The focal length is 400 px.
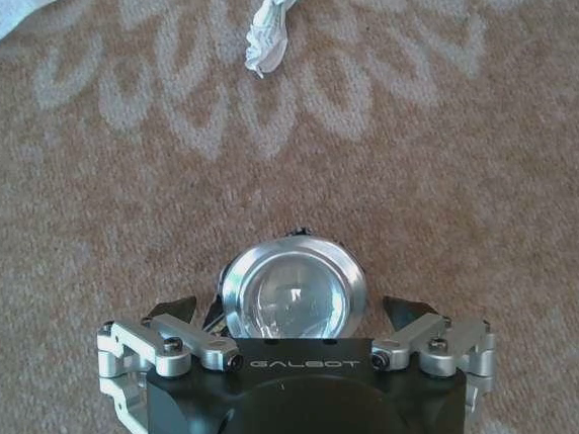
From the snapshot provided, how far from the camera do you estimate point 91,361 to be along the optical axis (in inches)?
8.47

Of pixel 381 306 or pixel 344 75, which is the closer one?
pixel 381 306

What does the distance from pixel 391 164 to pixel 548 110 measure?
0.105 m

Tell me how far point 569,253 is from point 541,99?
9.6 cm

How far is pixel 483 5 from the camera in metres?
0.260

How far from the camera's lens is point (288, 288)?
0.202 meters

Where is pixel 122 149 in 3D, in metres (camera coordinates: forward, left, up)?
(0.235, 0.101, 0.041)

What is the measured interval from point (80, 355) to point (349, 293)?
0.153m

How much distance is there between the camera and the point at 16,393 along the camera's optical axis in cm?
21.1

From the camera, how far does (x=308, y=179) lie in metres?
0.237

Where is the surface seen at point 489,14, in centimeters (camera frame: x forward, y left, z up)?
(25.9, -13.0, 13.2)

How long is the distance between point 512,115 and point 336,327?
171mm

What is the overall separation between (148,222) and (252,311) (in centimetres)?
8.3

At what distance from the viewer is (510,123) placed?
247 mm

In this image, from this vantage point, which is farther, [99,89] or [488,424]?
[99,89]

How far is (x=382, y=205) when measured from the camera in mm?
236

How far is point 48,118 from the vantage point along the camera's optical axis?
23.6cm

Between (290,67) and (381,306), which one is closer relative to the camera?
(381,306)

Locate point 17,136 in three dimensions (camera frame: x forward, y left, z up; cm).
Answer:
(23.3, 16.7, 5.0)

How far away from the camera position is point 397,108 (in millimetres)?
246

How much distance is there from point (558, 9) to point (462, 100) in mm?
93
